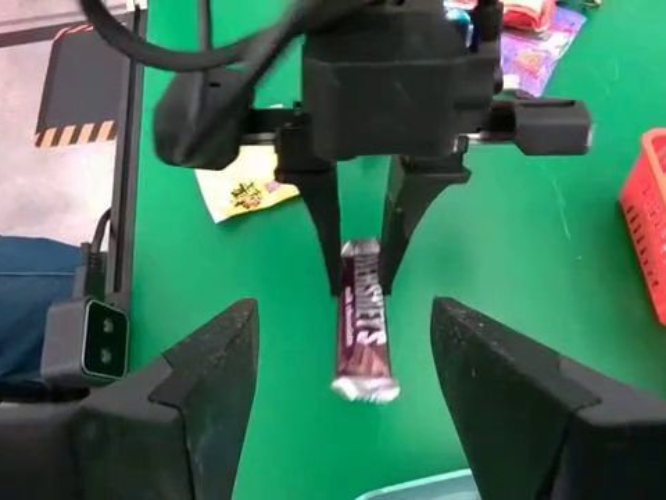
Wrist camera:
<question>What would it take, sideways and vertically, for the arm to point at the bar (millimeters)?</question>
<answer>right 18 mm, down 61 mm</answer>
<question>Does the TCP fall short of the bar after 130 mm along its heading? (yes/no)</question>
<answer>no</answer>
